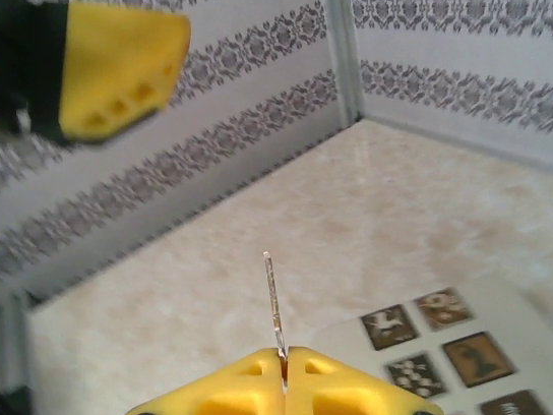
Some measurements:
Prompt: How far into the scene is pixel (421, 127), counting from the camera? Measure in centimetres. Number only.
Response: 76.3

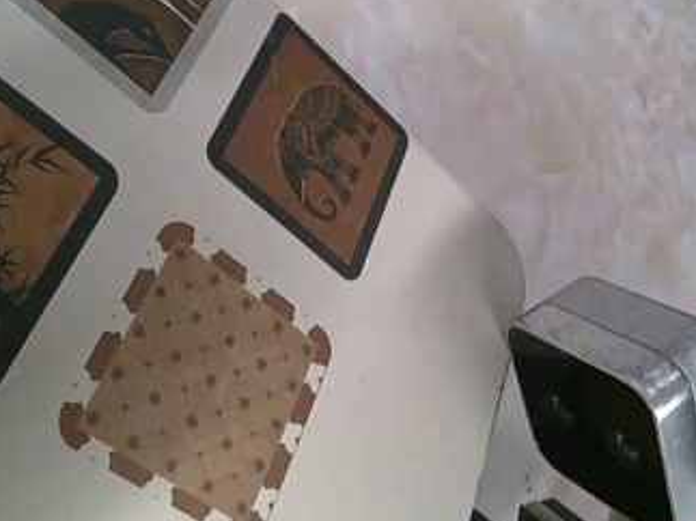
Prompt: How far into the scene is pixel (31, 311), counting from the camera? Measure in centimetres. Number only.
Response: 11.7

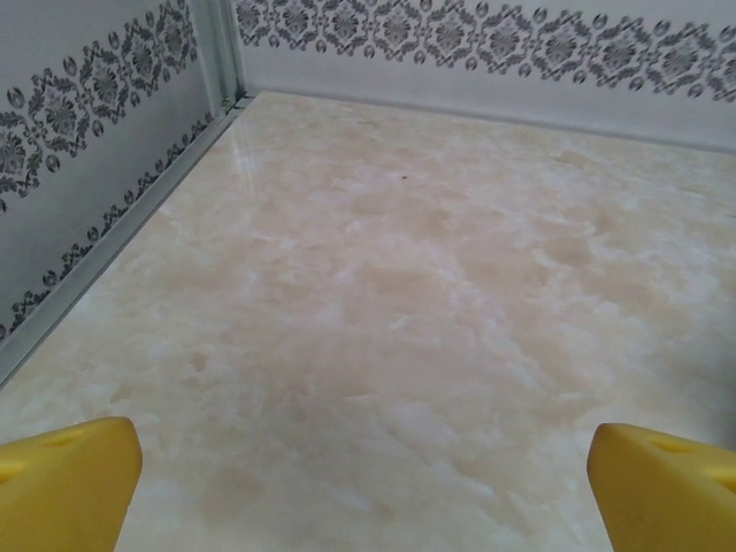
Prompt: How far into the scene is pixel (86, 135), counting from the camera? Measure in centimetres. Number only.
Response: 40.2

